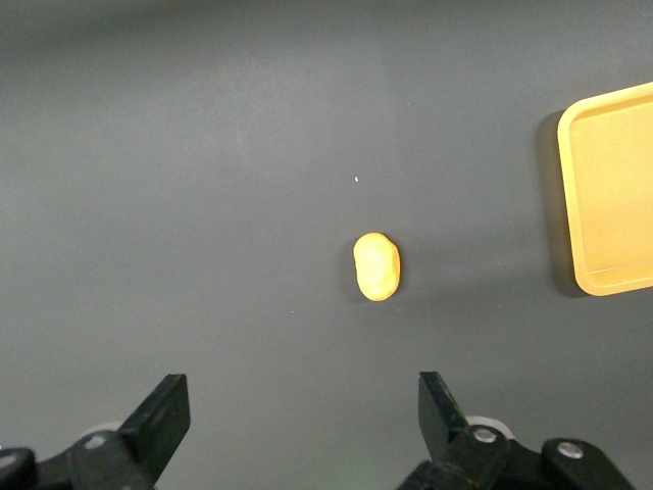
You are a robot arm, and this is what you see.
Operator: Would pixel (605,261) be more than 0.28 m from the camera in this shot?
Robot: Yes
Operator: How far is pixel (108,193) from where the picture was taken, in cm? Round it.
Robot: Approximately 58 cm
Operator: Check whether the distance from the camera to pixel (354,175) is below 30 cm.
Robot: No
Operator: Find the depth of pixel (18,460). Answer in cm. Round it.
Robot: Approximately 10 cm
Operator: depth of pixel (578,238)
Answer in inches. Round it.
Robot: Approximately 21 in
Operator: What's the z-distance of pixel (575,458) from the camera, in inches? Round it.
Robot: Approximately 4 in
